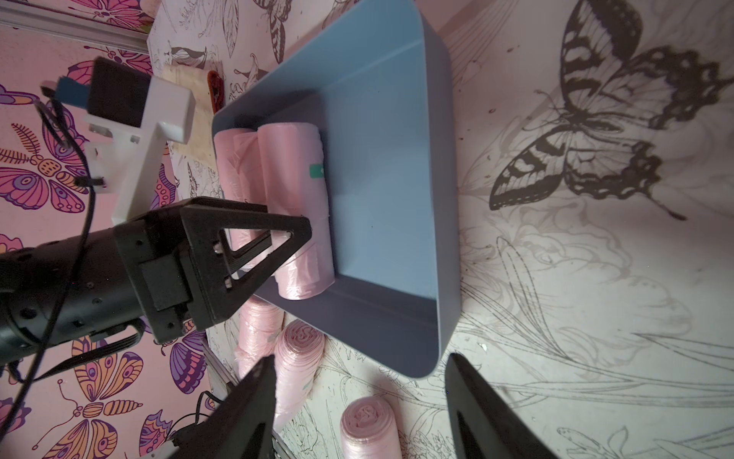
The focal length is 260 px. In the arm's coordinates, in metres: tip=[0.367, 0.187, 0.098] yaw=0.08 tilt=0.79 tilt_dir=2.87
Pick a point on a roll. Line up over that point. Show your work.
Roll: pixel (291, 150)
Where the gripper would land: (457, 295)
Error right in the picture ≈ -0.123 m
Error up in the picture ≈ 0.079 m
Picture right, in the arm's axes = (cos(yaw), sin(yaw)) = (cos(0.08), sin(0.08)) = (0.997, 0.080)
Picture up, in the arm's axes = (-sin(yaw), cos(yaw)) = (-0.080, 0.997)
Move = error right × picture right + error up × picture up = -0.123 × (0.997, 0.080) + 0.079 × (-0.080, 0.997) = (-0.129, 0.069) m
New position = tip + move = (0.367, 0.187) + (-0.129, 0.069) = (0.238, 0.256) m
Distance to move = √((-0.129)² + 0.069²) = 0.146 m
Lined up before the move (within 0.02 m)? 0.146 ≥ 0.02, so no
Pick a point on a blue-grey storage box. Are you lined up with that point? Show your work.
Blue-grey storage box: pixel (365, 83)
Where the gripper would land: (457, 295)
Error right in the picture ≈ -0.077 m
Error up in the picture ≈ 0.122 m
Picture right, in the arm's axes = (cos(yaw), sin(yaw)) = (cos(0.08), sin(0.08)) = (0.997, 0.080)
Picture up, in the arm's axes = (-sin(yaw), cos(yaw)) = (-0.080, 0.997)
Move = error right × picture right + error up × picture up = -0.077 × (0.997, 0.080) + 0.122 × (-0.080, 0.997) = (-0.087, 0.115) m
New position = tip + move = (0.367, 0.187) + (-0.087, 0.115) = (0.280, 0.302) m
Distance to move = √((-0.087)² + 0.115²) = 0.144 m
Lined up (within 0.02 m)? 0.144 ≥ 0.02, so no
